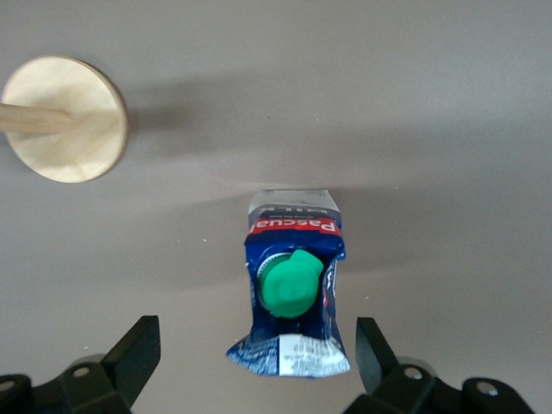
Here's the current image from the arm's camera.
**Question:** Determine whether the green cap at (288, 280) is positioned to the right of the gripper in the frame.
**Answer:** yes

